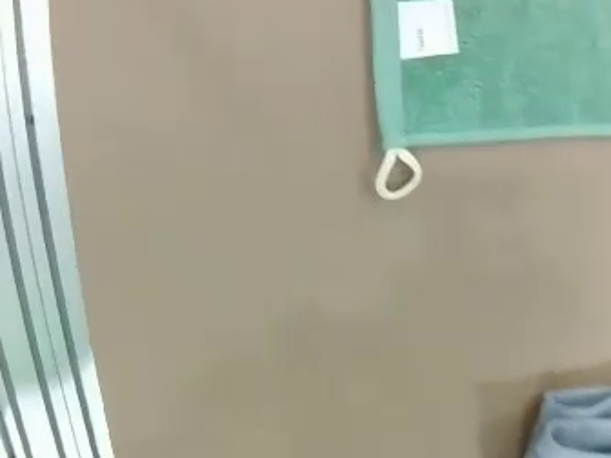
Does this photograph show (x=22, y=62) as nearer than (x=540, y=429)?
No

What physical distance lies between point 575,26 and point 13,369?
0.488m

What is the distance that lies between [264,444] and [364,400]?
0.070 m

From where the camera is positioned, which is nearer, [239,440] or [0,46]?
[239,440]

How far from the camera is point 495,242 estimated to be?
1.319 ft

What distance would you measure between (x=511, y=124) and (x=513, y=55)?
0.139ft

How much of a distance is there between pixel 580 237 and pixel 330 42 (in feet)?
0.681

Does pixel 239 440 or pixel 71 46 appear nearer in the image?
pixel 71 46

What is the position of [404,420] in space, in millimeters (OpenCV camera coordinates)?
(66, 125, 418)

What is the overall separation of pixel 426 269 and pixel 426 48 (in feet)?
0.434

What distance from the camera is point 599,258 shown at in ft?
1.379

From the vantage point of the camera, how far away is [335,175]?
0.374m

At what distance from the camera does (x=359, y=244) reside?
385 mm

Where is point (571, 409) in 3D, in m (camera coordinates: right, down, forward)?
(0.183, 0.120, 0.414)

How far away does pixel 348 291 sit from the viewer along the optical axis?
1.280 ft

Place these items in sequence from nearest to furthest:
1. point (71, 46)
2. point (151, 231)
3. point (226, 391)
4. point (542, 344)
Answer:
point (71, 46), point (151, 231), point (226, 391), point (542, 344)

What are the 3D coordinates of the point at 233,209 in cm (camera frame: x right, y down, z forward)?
(-4.0, -1.1, 36.6)

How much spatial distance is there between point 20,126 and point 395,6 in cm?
28.3

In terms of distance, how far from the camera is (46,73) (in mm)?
453

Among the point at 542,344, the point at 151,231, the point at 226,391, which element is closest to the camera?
the point at 151,231

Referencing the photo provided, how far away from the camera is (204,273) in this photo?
14.61 inches

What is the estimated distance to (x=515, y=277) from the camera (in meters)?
0.410

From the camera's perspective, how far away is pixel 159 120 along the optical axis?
348 mm
